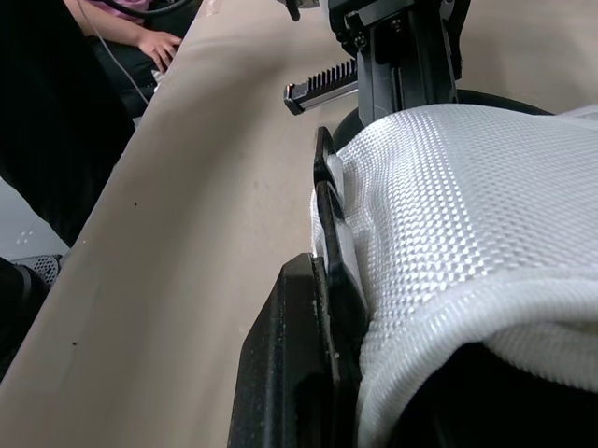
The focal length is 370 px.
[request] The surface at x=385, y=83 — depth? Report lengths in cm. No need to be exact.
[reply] Estimated at 13 cm.
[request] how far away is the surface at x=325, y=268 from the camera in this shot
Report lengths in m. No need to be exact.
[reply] Its depth is about 0.07 m.
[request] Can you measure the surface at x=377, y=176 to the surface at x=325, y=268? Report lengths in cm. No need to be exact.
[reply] Roughly 3 cm.
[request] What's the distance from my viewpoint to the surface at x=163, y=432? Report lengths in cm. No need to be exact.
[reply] I'd say 12 cm.
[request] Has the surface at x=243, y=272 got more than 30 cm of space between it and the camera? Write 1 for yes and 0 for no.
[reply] 0
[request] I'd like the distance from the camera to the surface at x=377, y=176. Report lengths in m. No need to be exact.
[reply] Roughly 0.09 m from the viewpoint.
